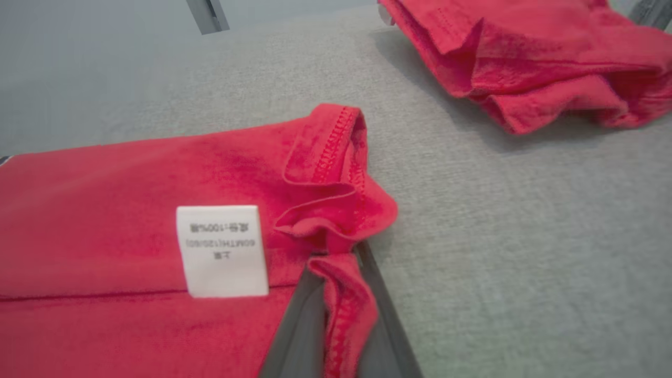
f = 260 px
Prompt: I need the width of the care label seen at [218, 229]. (in millimeters) No need to be exact.
Response: Around 26 mm.

Prompt: Guess how far the care label seen at [218, 229] is from the lens. (in millimeters) No need to be exact.
Response: Around 76 mm.

Prompt: Find the depth of the garment seen at [103, 318]. (in millimeters) No need to be exact.
Response: Around 84 mm.

